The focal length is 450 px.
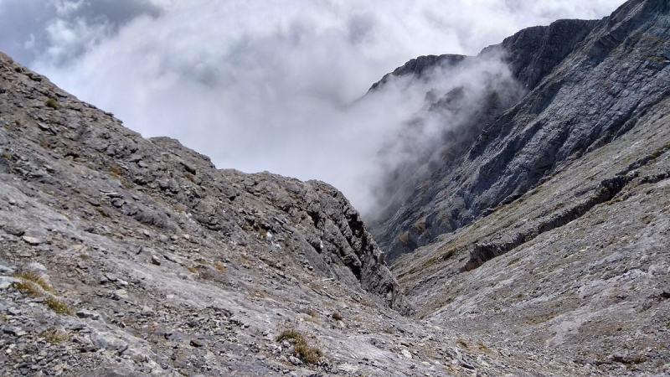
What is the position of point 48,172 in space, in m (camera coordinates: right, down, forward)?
(-12.60, -0.72, 19.59)

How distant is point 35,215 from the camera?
15.9 metres

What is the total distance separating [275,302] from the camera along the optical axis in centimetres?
1906

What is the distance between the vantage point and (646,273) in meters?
38.4

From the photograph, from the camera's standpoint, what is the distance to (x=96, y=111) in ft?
87.4

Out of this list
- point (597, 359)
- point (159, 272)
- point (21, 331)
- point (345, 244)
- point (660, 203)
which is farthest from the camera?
point (660, 203)

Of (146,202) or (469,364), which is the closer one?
(469,364)

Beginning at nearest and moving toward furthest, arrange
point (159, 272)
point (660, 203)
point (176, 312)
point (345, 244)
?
point (176, 312) < point (159, 272) < point (345, 244) < point (660, 203)

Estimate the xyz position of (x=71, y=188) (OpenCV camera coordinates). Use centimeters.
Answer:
(-1159, 2, 1962)

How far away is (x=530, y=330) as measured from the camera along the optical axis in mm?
39719

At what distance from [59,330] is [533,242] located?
260 feet

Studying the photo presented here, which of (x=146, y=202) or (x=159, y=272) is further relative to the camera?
(x=146, y=202)

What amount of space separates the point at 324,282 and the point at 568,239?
5083 cm

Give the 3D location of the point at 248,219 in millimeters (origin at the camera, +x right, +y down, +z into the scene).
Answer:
(-5435, 1969, 27969)

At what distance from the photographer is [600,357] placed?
1133 inches

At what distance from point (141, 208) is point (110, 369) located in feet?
42.2

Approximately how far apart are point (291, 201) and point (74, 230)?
1867 cm

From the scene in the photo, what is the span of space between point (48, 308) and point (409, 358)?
496 inches

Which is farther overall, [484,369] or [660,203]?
[660,203]

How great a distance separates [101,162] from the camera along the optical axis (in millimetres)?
23125

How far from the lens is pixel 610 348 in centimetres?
2927

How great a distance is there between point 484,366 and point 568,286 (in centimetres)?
3218

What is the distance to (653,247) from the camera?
41906mm
